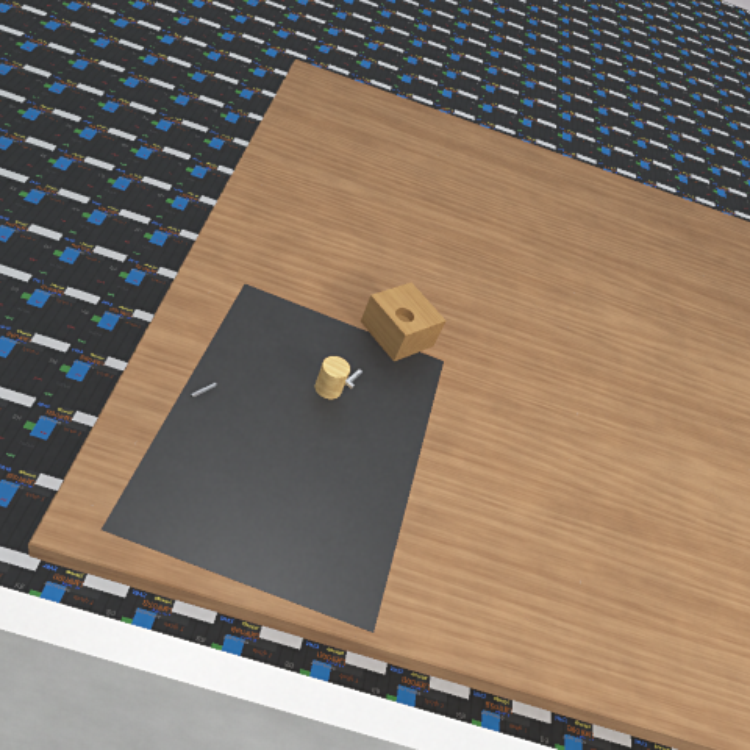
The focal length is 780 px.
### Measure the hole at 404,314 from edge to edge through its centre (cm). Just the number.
2.7

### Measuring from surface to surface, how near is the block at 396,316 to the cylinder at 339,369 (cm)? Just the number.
9.6

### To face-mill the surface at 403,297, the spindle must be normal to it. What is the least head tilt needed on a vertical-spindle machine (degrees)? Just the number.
0

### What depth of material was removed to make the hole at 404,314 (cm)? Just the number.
1.4

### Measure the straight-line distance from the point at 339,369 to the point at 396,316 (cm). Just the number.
12.9

